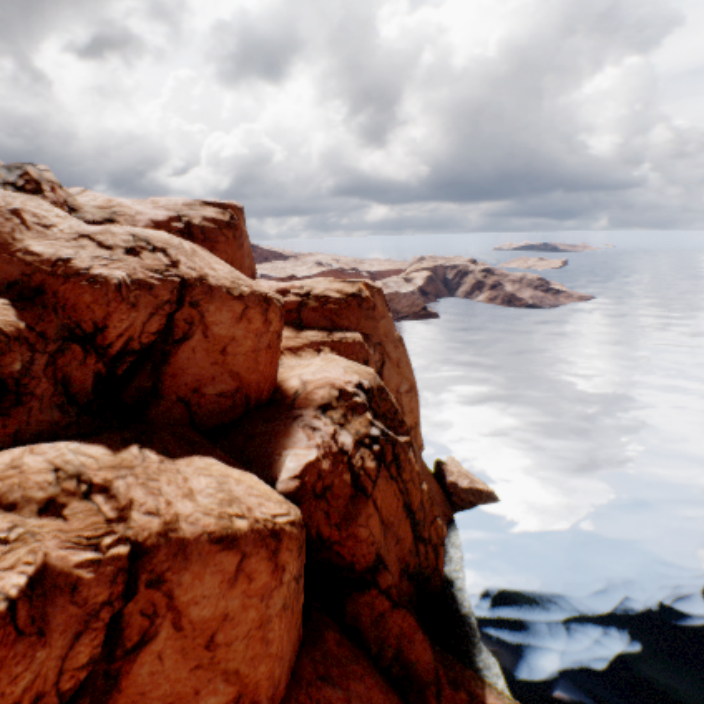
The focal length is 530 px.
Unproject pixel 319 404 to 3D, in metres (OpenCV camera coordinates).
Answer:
(-2.26, 3.24, 34.88)

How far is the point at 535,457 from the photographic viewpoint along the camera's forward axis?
204 ft

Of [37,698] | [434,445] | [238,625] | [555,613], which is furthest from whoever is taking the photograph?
[434,445]

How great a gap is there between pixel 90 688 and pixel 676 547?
44.6 meters

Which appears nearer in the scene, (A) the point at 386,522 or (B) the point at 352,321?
(A) the point at 386,522

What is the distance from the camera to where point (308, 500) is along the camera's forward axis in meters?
29.1

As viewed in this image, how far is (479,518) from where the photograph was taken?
50.6 metres

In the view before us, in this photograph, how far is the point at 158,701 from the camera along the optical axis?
21.0m

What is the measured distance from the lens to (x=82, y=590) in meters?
18.1

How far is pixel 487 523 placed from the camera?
49.9 m

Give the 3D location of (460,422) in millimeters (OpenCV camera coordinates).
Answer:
(13263, 8534, 71276)

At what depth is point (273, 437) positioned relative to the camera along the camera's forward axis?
106ft

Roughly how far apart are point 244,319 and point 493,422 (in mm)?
45972

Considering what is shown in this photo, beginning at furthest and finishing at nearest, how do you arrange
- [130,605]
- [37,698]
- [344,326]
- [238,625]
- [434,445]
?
1. [434,445]
2. [344,326]
3. [238,625]
4. [130,605]
5. [37,698]

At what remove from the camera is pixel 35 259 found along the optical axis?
2606 cm

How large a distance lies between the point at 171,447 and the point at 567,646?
2807cm

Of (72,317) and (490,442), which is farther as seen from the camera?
(490,442)

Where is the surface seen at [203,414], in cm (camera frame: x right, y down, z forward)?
(-937, 382, 3287)

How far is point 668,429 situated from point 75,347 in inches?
2678

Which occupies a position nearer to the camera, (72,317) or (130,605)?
(130,605)

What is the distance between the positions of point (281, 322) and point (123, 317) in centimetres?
1211

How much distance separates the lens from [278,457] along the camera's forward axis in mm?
30448

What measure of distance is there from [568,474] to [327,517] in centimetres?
3662
